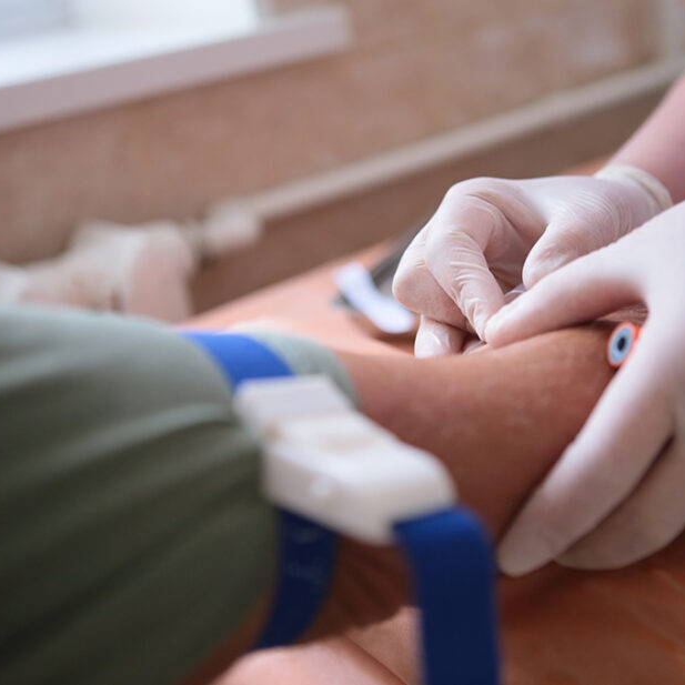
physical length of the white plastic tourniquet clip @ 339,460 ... 2in.
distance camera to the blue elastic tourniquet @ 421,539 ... 14in.
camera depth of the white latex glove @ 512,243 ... 23in.
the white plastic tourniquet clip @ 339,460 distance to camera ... 15in.
